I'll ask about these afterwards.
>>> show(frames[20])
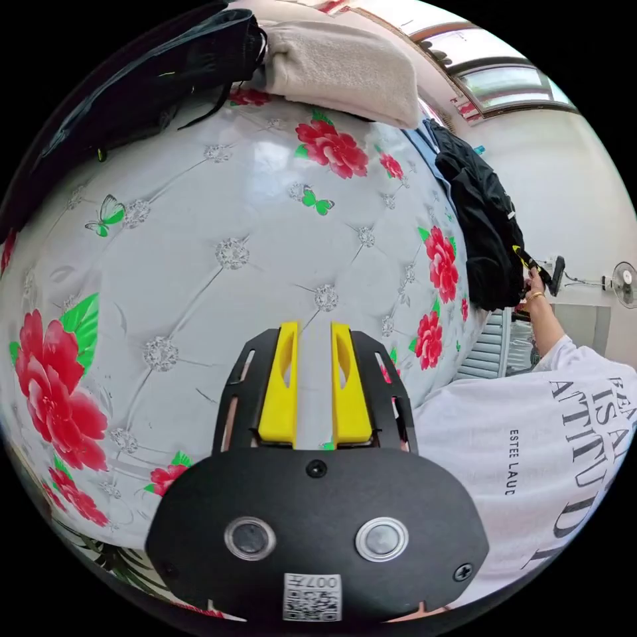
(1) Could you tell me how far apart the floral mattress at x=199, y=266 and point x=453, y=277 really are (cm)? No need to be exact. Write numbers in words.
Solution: forty-seven centimetres
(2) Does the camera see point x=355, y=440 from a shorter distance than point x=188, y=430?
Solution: yep
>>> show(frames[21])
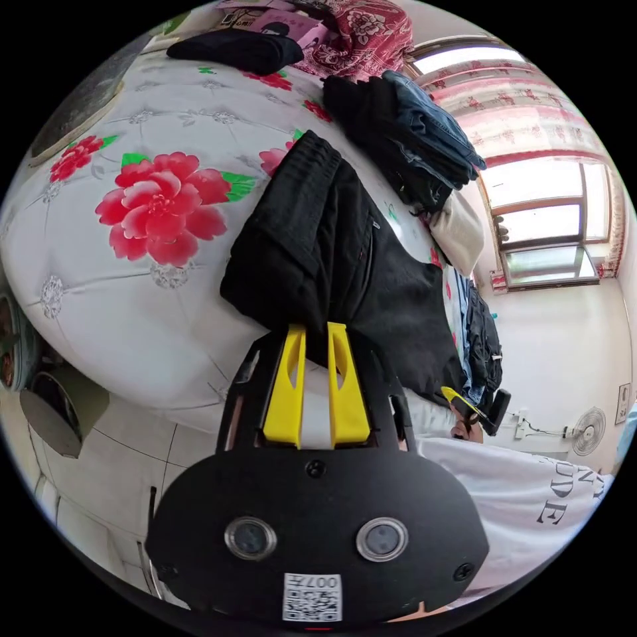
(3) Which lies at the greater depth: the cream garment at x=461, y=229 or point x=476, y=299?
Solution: point x=476, y=299
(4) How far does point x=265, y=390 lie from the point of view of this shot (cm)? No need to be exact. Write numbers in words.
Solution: eight centimetres
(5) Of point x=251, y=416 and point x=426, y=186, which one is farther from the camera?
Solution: point x=426, y=186
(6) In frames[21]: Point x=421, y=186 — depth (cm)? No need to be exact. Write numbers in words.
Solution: thirty-five centimetres
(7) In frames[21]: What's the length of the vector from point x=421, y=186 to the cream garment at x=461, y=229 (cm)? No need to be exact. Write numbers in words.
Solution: twenty-nine centimetres
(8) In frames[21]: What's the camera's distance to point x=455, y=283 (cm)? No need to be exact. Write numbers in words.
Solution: seventy-eight centimetres
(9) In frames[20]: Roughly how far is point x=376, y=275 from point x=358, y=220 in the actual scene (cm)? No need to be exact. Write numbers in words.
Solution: seven centimetres
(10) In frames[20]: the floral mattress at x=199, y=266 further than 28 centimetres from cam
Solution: nope
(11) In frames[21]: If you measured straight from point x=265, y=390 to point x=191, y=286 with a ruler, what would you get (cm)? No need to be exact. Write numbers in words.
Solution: eleven centimetres
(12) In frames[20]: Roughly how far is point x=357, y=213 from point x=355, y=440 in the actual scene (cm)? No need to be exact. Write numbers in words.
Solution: twenty-three centimetres
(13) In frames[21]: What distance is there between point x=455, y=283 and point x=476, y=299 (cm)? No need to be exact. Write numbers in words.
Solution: fifty-four centimetres
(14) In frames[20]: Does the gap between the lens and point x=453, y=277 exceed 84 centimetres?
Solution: nope
